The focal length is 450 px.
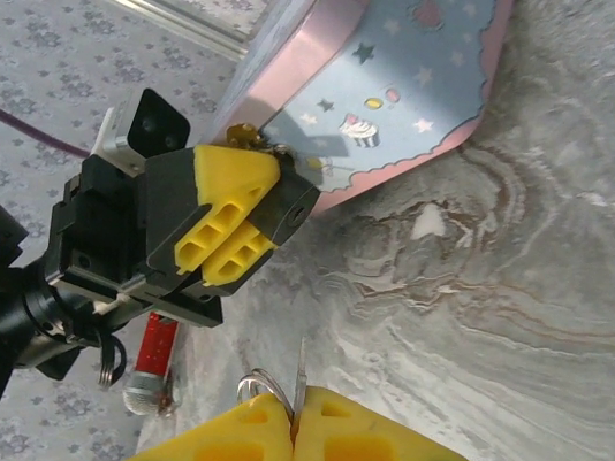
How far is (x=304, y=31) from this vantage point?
14.8 centimetres

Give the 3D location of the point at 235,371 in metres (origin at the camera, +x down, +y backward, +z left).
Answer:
(0.119, -0.372, 0.061)

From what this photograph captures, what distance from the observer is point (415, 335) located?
201 mm

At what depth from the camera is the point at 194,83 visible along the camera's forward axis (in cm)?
78.0

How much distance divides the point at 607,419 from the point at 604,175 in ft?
0.245

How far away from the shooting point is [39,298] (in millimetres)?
228

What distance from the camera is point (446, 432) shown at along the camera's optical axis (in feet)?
0.558

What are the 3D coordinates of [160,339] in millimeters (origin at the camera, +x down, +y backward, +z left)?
(138, -554, 185)

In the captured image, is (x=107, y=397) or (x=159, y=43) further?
(x=159, y=43)

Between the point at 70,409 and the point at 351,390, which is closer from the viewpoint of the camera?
the point at 351,390

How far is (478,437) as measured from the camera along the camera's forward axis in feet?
0.518

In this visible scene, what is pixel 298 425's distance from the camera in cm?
7.5

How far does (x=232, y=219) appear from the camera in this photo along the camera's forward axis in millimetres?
205

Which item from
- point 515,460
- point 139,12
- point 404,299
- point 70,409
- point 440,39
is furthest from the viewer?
point 139,12

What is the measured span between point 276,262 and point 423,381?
193 millimetres

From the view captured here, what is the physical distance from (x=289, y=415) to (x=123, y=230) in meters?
0.167

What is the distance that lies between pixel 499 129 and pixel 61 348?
0.831 feet

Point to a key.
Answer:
(300, 378)
